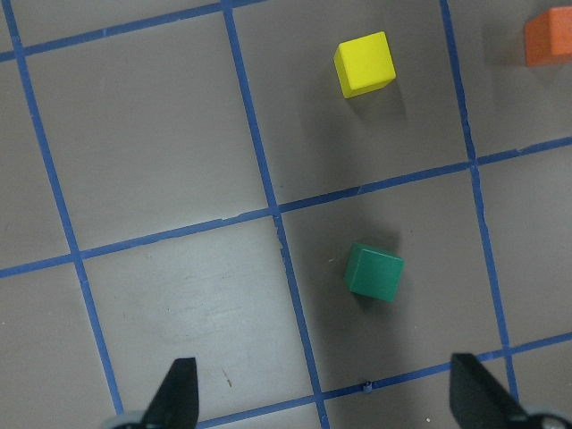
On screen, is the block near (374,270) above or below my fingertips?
above
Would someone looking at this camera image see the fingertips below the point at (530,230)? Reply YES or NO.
YES
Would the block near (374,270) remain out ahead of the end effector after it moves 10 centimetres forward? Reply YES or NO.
YES
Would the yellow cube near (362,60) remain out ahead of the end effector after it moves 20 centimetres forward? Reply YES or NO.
YES
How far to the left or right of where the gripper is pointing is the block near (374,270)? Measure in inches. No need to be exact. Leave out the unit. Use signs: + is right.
+3
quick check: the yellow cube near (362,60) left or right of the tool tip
right
